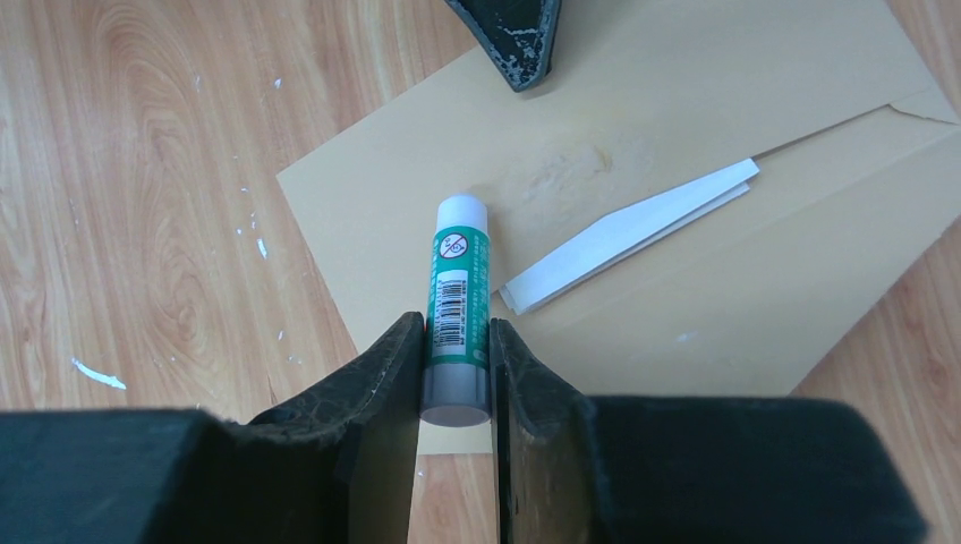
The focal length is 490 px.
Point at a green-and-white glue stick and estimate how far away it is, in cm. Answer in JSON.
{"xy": [455, 402], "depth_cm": 12.4}
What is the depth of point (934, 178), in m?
0.157
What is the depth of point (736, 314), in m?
0.171
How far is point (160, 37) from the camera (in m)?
0.217
